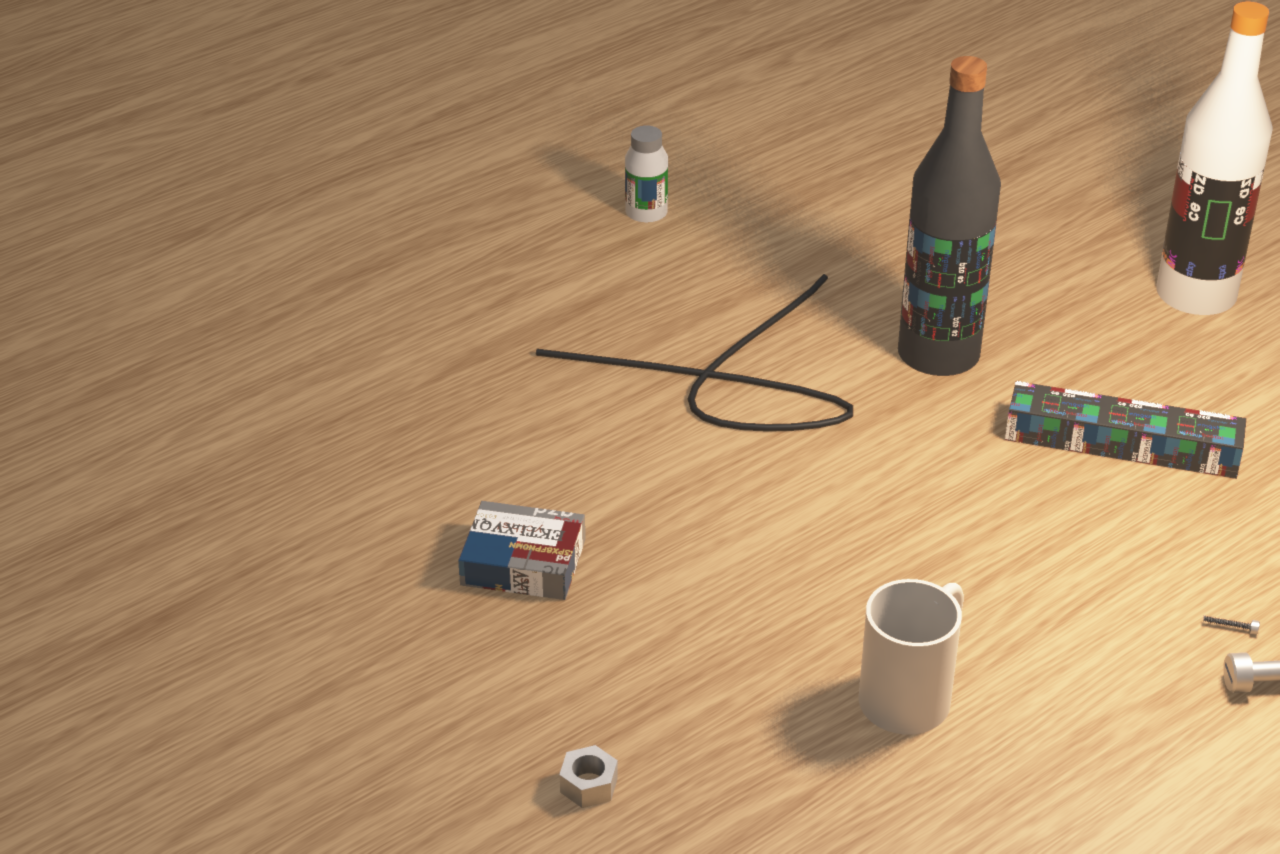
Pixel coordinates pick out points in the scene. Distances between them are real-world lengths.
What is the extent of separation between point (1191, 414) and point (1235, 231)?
21.3 cm

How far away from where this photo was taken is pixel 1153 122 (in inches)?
92.81

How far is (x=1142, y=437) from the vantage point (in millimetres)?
1915

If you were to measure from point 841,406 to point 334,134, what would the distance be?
2.218 feet

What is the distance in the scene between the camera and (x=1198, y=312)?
2.096 m

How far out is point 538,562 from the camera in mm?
1797

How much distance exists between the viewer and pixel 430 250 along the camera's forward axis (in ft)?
7.155

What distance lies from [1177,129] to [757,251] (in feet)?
1.643

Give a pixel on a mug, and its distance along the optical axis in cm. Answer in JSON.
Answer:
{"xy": [907, 670], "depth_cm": 164.8}

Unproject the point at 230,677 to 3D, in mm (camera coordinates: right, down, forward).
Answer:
(-319, 195, 1740)

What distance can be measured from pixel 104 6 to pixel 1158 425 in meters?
1.323

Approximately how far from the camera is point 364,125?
235.6cm

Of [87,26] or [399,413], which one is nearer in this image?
[399,413]

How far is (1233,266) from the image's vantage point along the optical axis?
2.068 m

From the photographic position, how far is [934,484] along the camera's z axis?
1.913m

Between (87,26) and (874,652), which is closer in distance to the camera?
(874,652)

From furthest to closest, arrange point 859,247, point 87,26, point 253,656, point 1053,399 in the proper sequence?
point 87,26
point 859,247
point 1053,399
point 253,656

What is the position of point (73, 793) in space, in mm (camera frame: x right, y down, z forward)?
(-418, 271, 1649)
